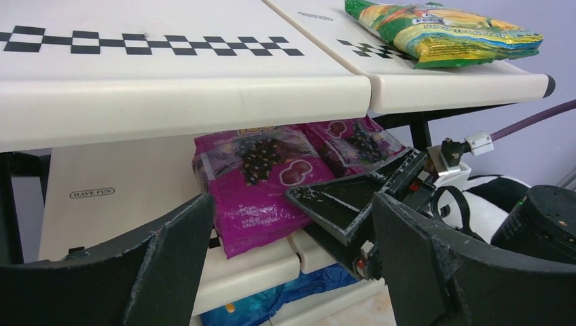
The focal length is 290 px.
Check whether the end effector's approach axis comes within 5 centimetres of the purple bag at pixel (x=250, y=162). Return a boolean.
false
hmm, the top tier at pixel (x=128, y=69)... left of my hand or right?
left
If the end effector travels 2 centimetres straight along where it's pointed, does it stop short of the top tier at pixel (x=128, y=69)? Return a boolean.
true
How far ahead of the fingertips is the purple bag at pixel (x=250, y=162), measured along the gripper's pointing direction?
about 0.121 metres
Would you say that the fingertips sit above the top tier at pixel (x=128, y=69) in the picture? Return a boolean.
false
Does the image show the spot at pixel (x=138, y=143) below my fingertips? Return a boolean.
false
